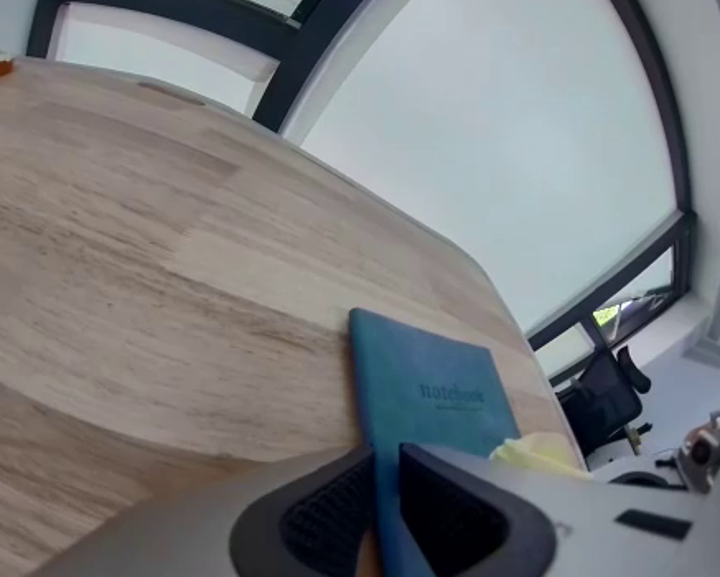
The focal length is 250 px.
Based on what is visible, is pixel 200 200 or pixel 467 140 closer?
pixel 200 200

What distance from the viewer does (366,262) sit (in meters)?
0.230

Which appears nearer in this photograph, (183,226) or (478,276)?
(183,226)

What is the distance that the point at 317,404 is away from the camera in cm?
10.6

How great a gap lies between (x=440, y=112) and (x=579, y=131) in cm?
52.0

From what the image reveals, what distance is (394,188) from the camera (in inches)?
31.85

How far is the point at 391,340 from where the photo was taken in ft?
0.497

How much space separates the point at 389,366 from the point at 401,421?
3.2 centimetres

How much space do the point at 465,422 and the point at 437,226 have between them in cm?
85.2

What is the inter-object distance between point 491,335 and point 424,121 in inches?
26.67

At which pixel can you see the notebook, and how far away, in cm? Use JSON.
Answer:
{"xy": [439, 388], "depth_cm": 14.5}

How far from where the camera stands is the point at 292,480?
0.064 meters

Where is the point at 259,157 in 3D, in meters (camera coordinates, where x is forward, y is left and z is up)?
(0.264, 0.114, 0.150)

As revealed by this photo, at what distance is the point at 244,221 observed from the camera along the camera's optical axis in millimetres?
171

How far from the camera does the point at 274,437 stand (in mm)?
86

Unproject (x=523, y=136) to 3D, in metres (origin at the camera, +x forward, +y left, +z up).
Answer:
(0.670, -0.517, 0.521)

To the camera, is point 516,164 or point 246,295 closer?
point 246,295

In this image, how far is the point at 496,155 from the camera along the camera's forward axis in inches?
28.42
